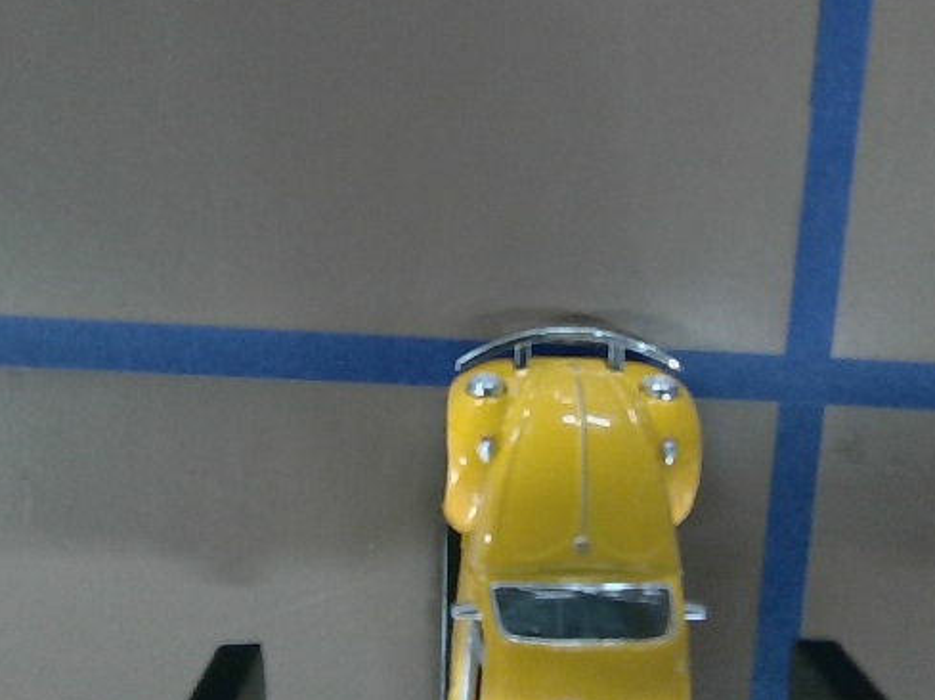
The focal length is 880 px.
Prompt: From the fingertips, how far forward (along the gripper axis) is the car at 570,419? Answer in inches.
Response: ~0.2 in

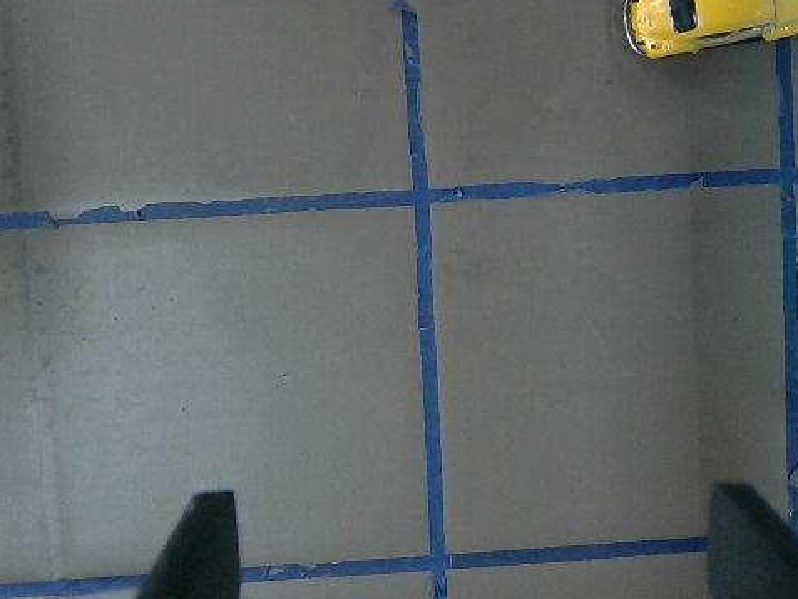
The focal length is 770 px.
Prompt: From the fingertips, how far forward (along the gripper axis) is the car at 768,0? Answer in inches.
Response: ~12.1 in

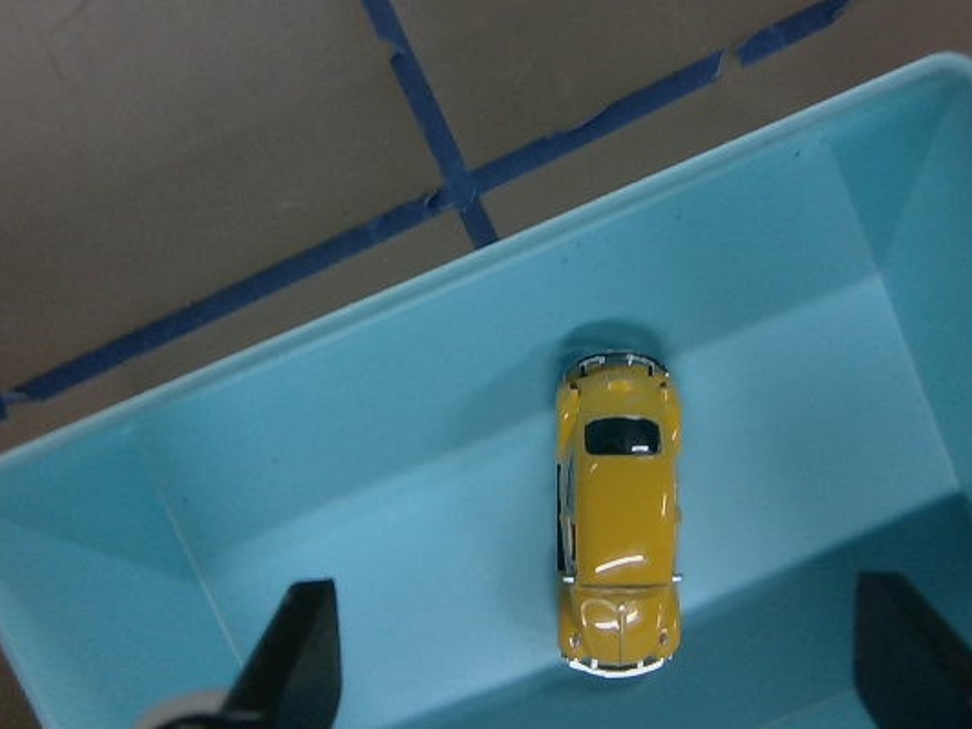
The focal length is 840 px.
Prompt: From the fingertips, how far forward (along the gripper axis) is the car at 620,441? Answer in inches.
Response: ~5.8 in

